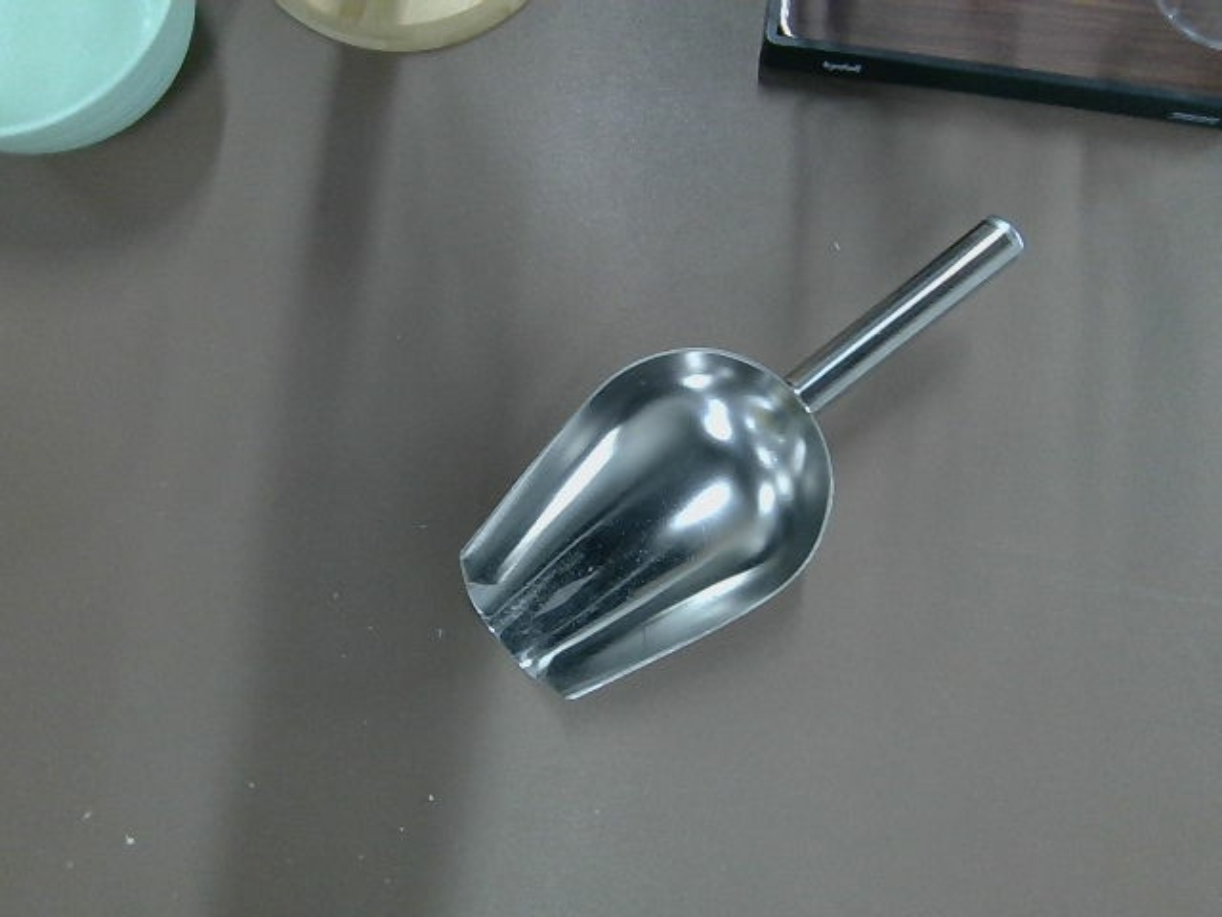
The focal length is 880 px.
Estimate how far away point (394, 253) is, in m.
0.360
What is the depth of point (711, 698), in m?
0.347
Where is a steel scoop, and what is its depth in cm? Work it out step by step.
Position in the image: (648, 514)
Edges: (499, 641), (1013, 230)
Size in the image = sqrt((1013 - 499)^2 + (641 - 230)^2) = 658 px
Physical size: about 23.7 cm
Depth = focal length * physical size / size in the image = 880 * 23.7 / 658 = 31.7 cm
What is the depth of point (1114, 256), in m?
0.362
